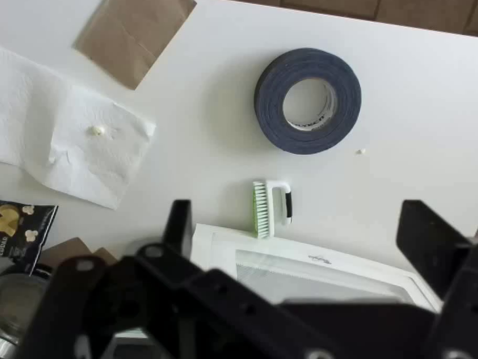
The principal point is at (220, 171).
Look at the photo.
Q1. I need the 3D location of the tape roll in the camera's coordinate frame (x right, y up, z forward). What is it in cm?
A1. (12.2, 15.5, 55.5)

